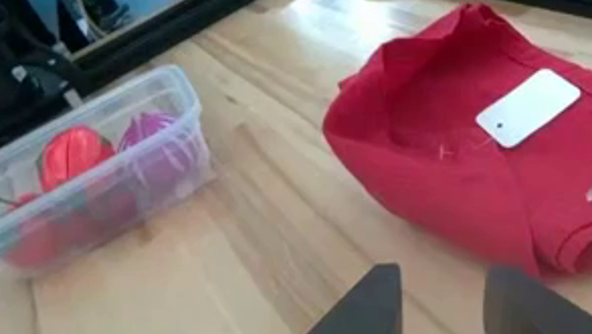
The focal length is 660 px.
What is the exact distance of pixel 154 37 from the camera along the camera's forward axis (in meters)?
0.731

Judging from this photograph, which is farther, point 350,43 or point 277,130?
point 350,43

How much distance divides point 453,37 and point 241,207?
165 mm

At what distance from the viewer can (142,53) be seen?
28.80 inches

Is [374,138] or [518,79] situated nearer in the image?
[374,138]

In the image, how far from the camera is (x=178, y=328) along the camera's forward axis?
1.130 ft

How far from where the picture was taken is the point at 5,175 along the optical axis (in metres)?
0.504

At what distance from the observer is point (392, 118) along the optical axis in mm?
349

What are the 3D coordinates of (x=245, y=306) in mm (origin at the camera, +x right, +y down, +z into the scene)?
(-24, 70, 335)

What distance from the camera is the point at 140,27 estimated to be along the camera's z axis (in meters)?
0.771

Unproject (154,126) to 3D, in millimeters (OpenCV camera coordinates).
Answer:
(-93, -27, 460)

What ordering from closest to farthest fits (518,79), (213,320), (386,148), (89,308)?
(386,148), (213,320), (518,79), (89,308)

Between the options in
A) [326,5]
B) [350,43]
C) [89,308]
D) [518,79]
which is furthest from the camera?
[326,5]

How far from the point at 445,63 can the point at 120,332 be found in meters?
0.235

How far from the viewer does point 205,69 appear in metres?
0.634

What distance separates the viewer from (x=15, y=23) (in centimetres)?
69.3

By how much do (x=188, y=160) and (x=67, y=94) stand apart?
1.004ft

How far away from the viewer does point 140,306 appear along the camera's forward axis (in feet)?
1.225

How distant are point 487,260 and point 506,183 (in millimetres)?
36

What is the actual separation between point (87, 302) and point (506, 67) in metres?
0.281

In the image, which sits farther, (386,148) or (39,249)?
(39,249)

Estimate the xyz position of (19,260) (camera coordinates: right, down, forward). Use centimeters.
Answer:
(-16.7, 5.7, 42.7)

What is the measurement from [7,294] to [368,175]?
0.881 ft
